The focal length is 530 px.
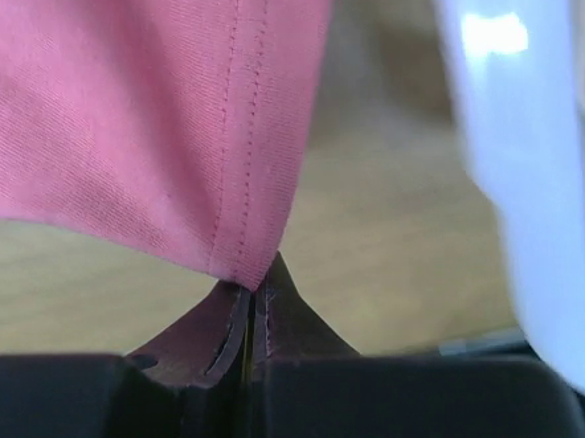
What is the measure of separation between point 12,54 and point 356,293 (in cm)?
16.1

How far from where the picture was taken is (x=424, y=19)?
173 mm

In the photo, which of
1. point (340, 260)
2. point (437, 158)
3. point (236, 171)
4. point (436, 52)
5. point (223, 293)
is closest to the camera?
point (223, 293)

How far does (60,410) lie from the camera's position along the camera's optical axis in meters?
0.03

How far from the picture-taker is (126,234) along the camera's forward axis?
0.552 feet

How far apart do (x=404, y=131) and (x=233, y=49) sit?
73mm

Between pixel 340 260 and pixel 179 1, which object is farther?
pixel 340 260

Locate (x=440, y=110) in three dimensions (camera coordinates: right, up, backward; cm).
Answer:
(5.3, 3.9, -18.9)

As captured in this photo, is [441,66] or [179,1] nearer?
[179,1]

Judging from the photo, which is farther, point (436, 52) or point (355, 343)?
point (355, 343)

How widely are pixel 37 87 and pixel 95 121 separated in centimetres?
2.2

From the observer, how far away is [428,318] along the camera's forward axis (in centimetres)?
23.9

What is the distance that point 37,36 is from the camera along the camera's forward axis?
159 mm

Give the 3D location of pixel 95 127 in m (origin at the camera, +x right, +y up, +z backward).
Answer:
(-0.062, 0.029, -0.163)

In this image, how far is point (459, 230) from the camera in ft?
0.71

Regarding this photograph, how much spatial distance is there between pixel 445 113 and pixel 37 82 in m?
0.14

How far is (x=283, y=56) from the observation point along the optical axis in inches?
6.16

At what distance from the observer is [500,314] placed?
23.9cm

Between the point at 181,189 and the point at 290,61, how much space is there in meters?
0.05

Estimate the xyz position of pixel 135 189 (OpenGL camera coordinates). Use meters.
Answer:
(-0.049, 0.009, -0.163)

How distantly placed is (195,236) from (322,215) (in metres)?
0.07

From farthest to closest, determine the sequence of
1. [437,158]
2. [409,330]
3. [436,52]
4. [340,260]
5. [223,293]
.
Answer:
[409,330] → [340,260] → [437,158] → [436,52] → [223,293]

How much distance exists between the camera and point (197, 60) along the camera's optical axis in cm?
16.0
